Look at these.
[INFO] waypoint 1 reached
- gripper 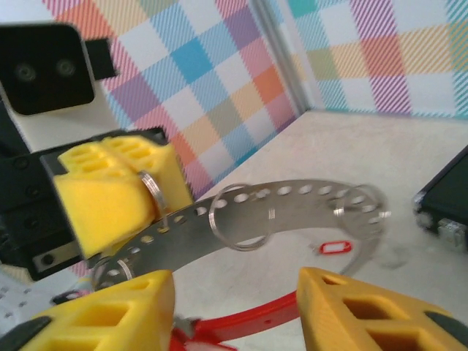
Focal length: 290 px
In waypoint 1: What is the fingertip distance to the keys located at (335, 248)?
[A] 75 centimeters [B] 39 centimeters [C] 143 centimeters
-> [B] 39 centimeters
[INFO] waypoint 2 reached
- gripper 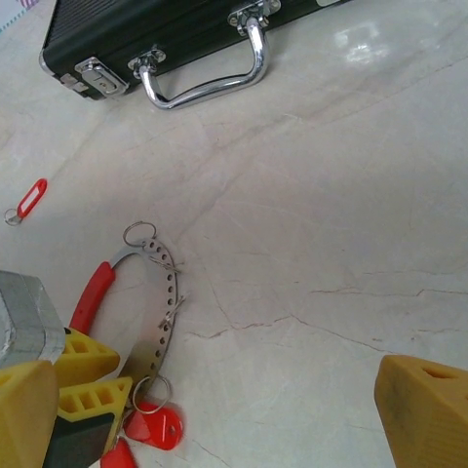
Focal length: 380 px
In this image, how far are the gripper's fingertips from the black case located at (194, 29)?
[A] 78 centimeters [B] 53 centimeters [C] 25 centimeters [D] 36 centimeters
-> [C] 25 centimeters
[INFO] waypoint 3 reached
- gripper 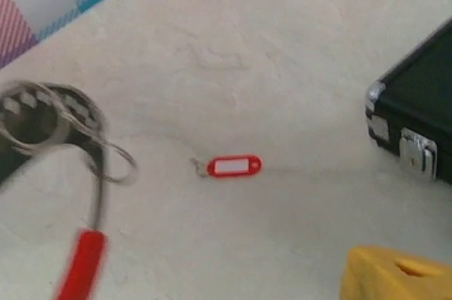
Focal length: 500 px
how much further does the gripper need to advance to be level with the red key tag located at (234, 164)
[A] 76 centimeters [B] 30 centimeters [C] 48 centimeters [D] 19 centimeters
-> [B] 30 centimeters
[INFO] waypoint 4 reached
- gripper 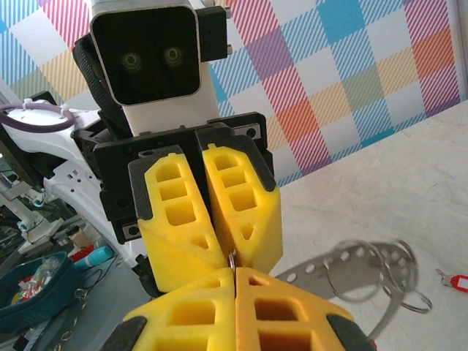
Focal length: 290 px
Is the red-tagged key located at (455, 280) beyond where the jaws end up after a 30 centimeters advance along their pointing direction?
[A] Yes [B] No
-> [B] No
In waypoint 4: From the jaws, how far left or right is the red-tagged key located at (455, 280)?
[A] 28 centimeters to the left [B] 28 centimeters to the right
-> [B] 28 centimeters to the right
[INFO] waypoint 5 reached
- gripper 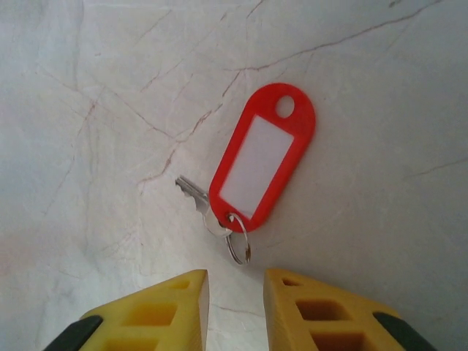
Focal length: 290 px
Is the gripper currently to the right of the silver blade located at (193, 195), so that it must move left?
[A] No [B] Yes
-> [B] Yes
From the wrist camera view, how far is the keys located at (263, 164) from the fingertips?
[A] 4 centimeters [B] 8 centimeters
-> [A] 4 centimeters
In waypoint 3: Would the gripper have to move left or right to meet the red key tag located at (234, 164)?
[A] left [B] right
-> [B] right
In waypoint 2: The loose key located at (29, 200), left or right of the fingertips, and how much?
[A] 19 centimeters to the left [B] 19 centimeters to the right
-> [A] 19 centimeters to the left
